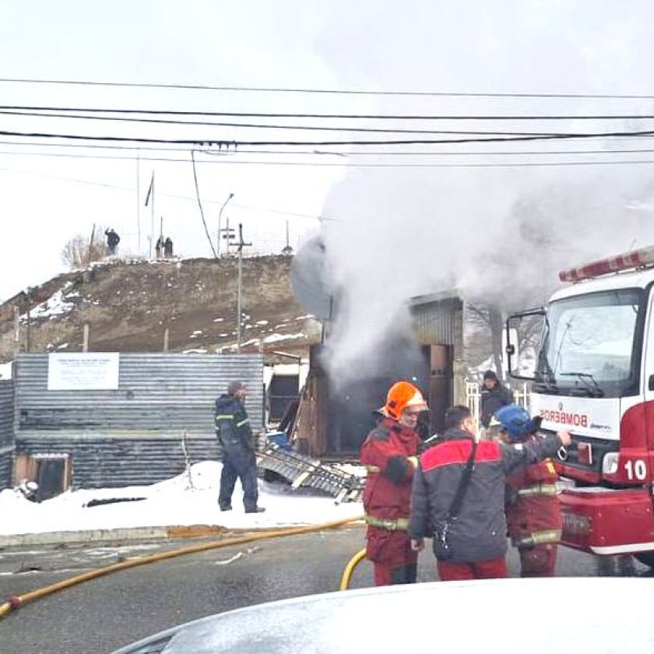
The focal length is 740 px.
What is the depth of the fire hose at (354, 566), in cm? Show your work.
Opposite edges: (363, 548), (339, 590)
Real size ~ 36.8 cm
Size in pixels = sqrt((363 - 339)**2 + (590 - 548)**2) = 48 px
Distance from the camera = focal length * real size / size in pixels = 740 * 36.8 / 48 = 567.3 cm
